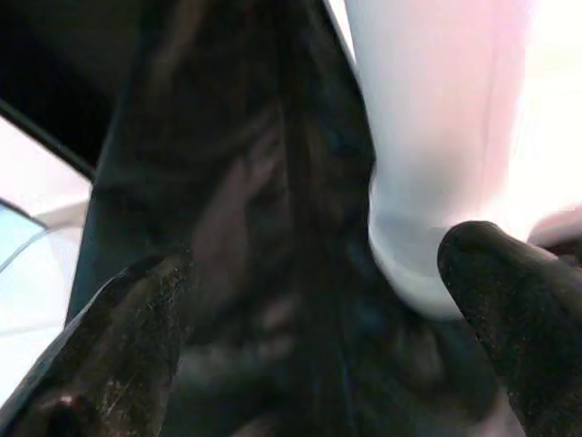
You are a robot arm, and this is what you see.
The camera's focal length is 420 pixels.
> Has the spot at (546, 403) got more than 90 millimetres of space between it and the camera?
No.
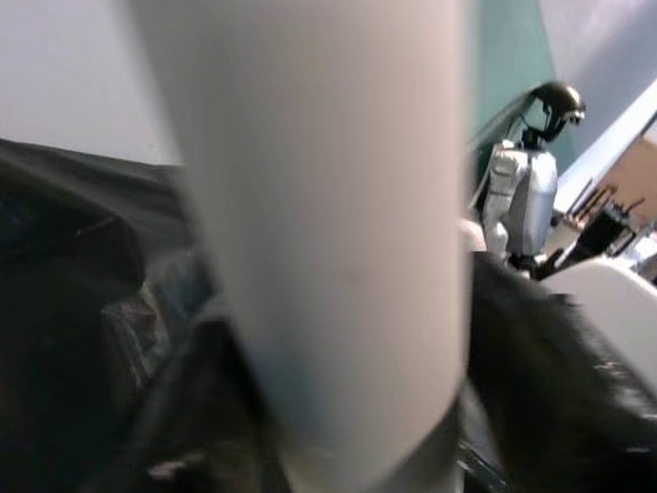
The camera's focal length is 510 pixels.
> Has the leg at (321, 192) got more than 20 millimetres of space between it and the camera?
Yes.
